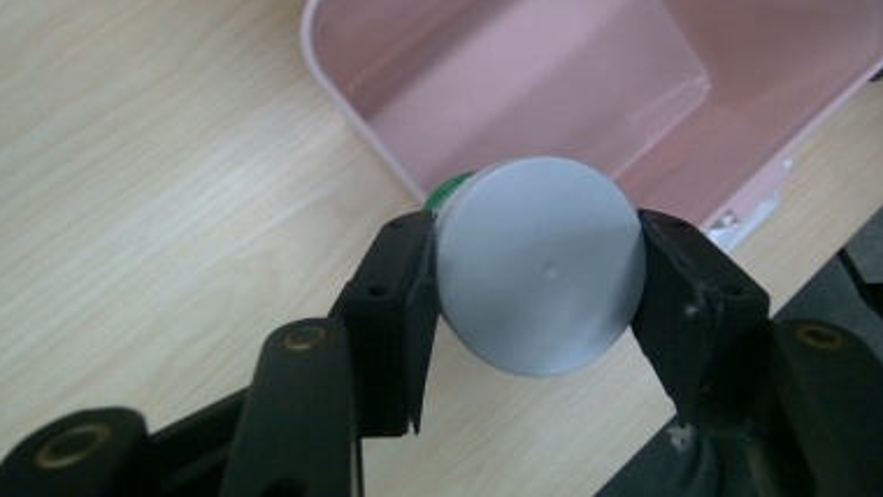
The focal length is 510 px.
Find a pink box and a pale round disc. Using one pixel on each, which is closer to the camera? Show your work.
Pink box: pixel (651, 59), depth: about 32.9 cm
Pale round disc: pixel (542, 258), depth: about 9.2 cm
Depths: 9.2 < 32.9
Closer to the camera: pale round disc
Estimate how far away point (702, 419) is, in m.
0.076
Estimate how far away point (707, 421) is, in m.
0.076
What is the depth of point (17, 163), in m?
0.257
